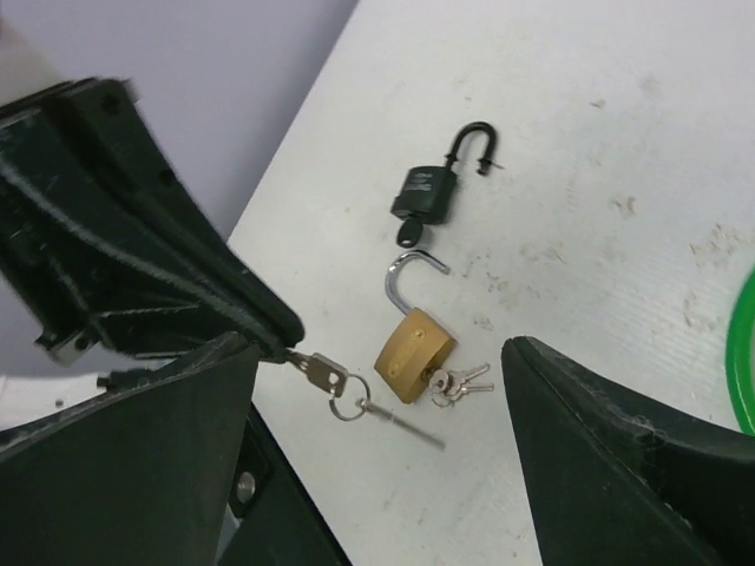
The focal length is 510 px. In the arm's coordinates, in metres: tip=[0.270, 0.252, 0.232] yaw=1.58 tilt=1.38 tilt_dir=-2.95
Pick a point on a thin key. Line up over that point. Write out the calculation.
Thin key: at (374, 409)
Spot straight below the gripper: (643, 434)
Gap right in the image: about -0.221 m
Gap up in the image: about 0.044 m
Image right, in the arm's axes = (cos(yaw), sin(yaw)) = (cos(1.58), sin(1.58)) = (-0.009, 1.000)
Image up, in the arm's axes = (-sin(yaw), cos(yaw)) = (-1.000, -0.009)
Move = gap right * image right + gap up * image up = -0.221 * (-0.009, 1.000) + 0.044 * (-1.000, -0.009) = (-0.042, -0.221) m
Target = tip + move = (0.270, 0.252) + (-0.042, -0.221) = (0.228, 0.031) m
Length of the move = sqrt((-0.042)^2 + (-0.221)^2) = 0.225 m
Lined up before moving (within 0.02 m)? 0.225 >= 0.02, so no
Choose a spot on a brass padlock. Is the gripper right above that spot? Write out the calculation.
Brass padlock: at (420, 344)
Spot straight below the gripper: (643, 434)
Gap right in the image: about -0.154 m
Gap up in the image: about 0.085 m
Image right, in the arm's axes = (cos(yaw), sin(yaw)) = (cos(1.58), sin(1.58)) = (-0.009, 1.000)
Image up, in the arm's axes = (-sin(yaw), cos(yaw)) = (-1.000, -0.009)
Move = gap right * image right + gap up * image up = -0.154 * (-0.009, 1.000) + 0.085 * (-1.000, -0.009) = (-0.084, -0.155) m
Target = tip + move = (0.270, 0.252) + (-0.084, -0.155) = (0.186, 0.097) m
Length of the move = sqrt((-0.084)^2 + (-0.155)^2) = 0.176 m
Lined up (within 0.02 m)? 0.176 >= 0.02, so no
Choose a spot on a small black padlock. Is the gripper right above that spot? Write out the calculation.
Small black padlock: at (420, 206)
Spot straight below the gripper: (643, 434)
Gap right in the image: about -0.142 m
Gap up in the image: about 0.210 m
Image right, in the arm's axes = (cos(yaw), sin(yaw)) = (cos(1.58), sin(1.58)) = (-0.009, 1.000)
Image up, in the arm's axes = (-sin(yaw), cos(yaw)) = (-1.000, -0.009)
Move = gap right * image right + gap up * image up = -0.142 * (-0.009, 1.000) + 0.210 * (-1.000, -0.009) = (-0.209, -0.144) m
Target = tip + move = (0.270, 0.252) + (-0.209, -0.144) = (0.061, 0.108) m
Length of the move = sqrt((-0.209)^2 + (-0.144)^2) = 0.254 m
Lined up (within 0.02 m)? 0.254 >= 0.02, so no
